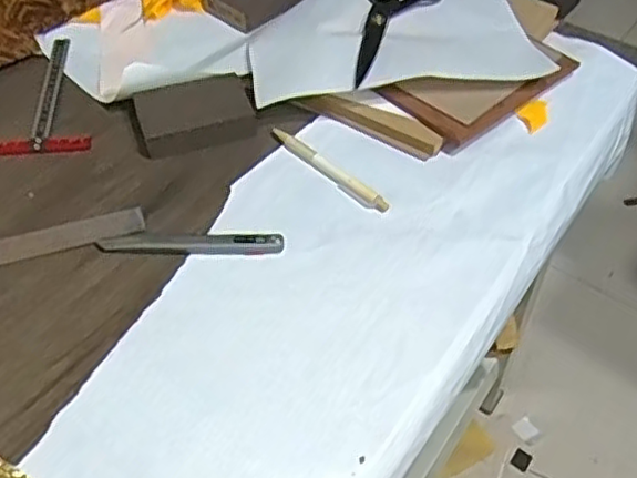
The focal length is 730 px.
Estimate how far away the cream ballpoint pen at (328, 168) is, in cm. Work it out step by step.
Opposite edges: (271, 131), (387, 210)
Actual size across the view ≈ 12.3 cm
Apparent size = √((387 − 271)² + (210 − 131)²) = 140 px
Depth = focal length × actual size / apparent size = 730 × 12.3 / 140 = 64.1 cm
